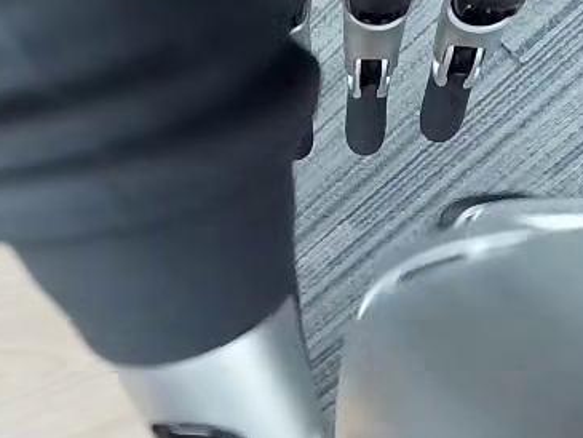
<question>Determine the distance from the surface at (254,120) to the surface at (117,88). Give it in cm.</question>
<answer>approx. 1.2 centimetres</answer>
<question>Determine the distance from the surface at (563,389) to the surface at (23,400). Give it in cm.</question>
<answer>approx. 49.2 centimetres</answer>
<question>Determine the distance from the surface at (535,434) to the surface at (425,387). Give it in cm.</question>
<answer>approx. 3.4 centimetres</answer>
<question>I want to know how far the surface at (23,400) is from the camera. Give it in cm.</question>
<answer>approx. 44.6 centimetres</answer>
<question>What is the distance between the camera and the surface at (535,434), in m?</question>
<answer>approx. 0.071 metres</answer>
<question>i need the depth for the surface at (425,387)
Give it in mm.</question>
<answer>approx. 105 millimetres</answer>
